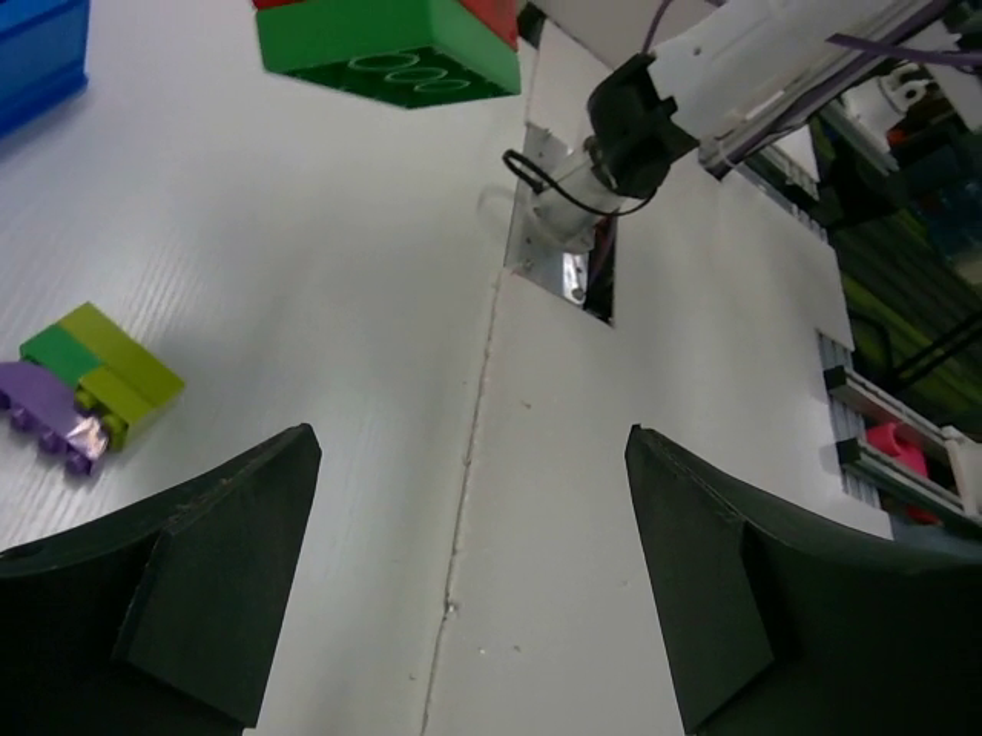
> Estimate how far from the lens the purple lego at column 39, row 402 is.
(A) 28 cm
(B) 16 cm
A
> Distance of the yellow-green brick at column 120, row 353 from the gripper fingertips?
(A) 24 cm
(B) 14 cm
A
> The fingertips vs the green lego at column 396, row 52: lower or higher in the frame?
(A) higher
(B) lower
B
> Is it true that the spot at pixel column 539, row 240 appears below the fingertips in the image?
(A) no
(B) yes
A
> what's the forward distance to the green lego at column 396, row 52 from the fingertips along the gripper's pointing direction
2 cm
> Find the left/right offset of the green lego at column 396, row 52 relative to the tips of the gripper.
Left 1 cm
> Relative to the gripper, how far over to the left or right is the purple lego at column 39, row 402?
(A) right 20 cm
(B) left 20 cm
B
